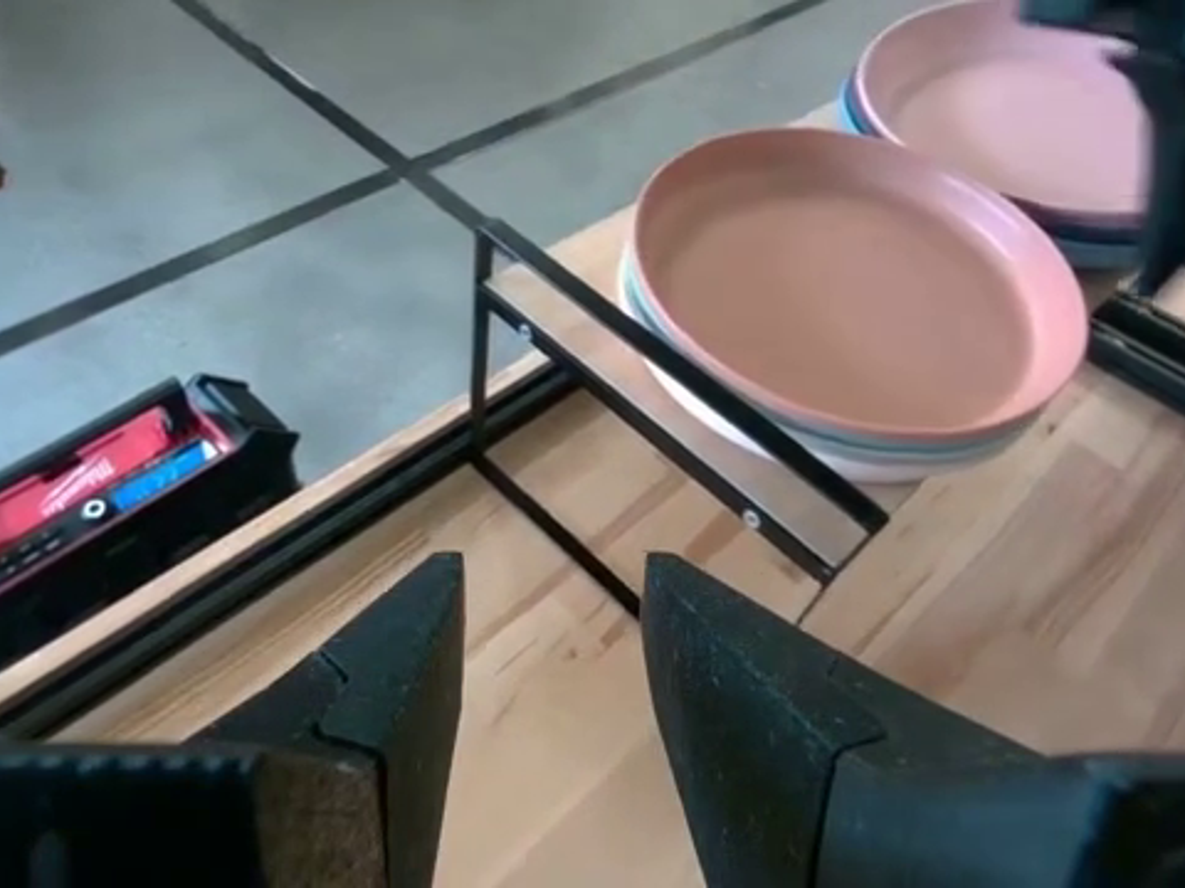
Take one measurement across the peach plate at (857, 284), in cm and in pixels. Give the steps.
Physical span ≈ 18.7 cm
Edge pixels: (681, 153), (1028, 419)
Span in the image = √((1028 - 681)² + (419 - 153)²) = 437 px
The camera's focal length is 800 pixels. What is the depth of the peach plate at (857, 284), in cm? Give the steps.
Depth = focal length · physical span / span in the image = 800 · 18.7 / 437 = 34.2 cm
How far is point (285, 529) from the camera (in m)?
0.43
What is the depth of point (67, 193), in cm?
210.1
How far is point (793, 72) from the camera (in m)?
2.84
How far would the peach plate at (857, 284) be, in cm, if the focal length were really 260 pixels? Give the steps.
Depth = focal length · physical span / span in the image = 260 · 18.7 / 437 = 11.1 cm
